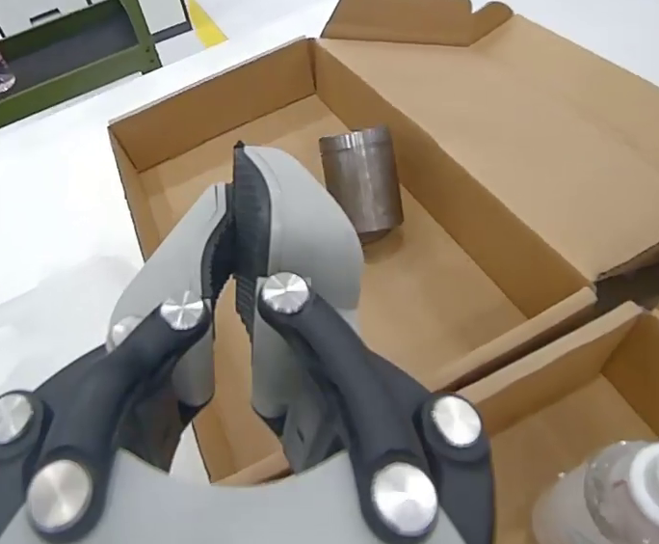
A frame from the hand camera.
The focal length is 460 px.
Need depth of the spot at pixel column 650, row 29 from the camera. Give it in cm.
around 144.0 cm
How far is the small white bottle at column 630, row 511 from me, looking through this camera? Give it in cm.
around 17.0 cm
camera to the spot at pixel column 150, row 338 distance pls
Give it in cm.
around 8.1 cm
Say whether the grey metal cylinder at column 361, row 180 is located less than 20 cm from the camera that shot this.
no
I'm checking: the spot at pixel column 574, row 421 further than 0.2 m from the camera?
yes
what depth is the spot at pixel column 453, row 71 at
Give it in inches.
around 16.4 in
